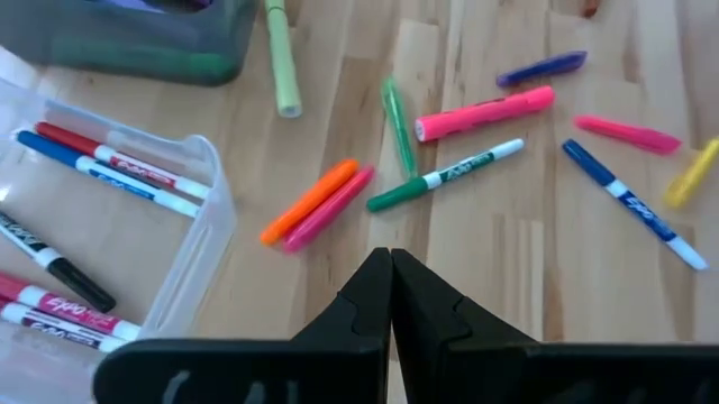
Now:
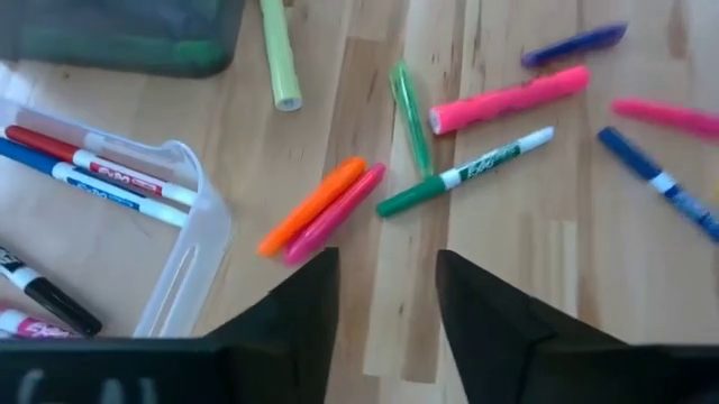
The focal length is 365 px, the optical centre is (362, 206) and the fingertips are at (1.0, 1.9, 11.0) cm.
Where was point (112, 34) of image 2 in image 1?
[135, 45]
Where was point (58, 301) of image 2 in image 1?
[78, 279]
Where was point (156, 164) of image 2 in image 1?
[170, 160]
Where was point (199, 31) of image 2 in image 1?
[212, 46]
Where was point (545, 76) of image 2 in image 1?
[516, 95]
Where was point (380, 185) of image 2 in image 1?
[369, 185]
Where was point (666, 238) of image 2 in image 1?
[620, 237]
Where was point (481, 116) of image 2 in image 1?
[459, 127]
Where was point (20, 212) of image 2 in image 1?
[43, 200]
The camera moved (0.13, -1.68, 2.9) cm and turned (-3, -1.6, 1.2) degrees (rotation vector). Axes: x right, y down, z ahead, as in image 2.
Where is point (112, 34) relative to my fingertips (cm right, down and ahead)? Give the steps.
In image 1: (135, 45)
Lens distortion: small
Without the rotation = (135, 45) rotated by (3, 1.6, -1.2) degrees = (140, 29)
Disparity in x = 140 − 112 = 28 px
Pixels from centre = 140 − 362 = -222 px
Depth = (focal length × move right − pixels from centre × move ahead) / disparity = (365 × 0.13 − (-222) × 2.9) / 28 = (47.45 − (-643.8)) / 28 = 691.25 / 28 = 24.7 cm
Right of the camera ≈ -17.1 cm
Down from the camera ≈ -11.8 cm
Offset = (right, down, depth) − fingertips = (-17.1, -11.8, 24.7) − (1.0, 1.9, 11.0) = (-18.1, -13.7, 13.7) cm
Between the fingers? no
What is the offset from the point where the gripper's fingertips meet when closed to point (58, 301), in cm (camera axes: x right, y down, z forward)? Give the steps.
In image 1: (78, 279)
Lens distortion: small
Without the rotation = (78, 279) rotated by (3, 1.6, -1.2) degrees = (98, 264)
Disparity in x = 98 − 58 = 40 px
Pixels from centre = 98 − 362 = -264 px
Depth = (focal length × move right − pixels from centre × move ahead) / disparity = (365 × 0.13 − (-264) × 2.9) / 40 = (47.45 − (-765.6)) / 40 = 813.05 / 40 = 20.3 cm
Right of the camera ≈ -17.1 cm
Down from the camera ≈ 5.4 cm
Offset = (right, down, depth) − fingertips = (-17.1, 5.4, 20.3) − (1.0, 1.9, 11.0) = (-18.1, 3.5, 9.3) cm
Between the fingers? no
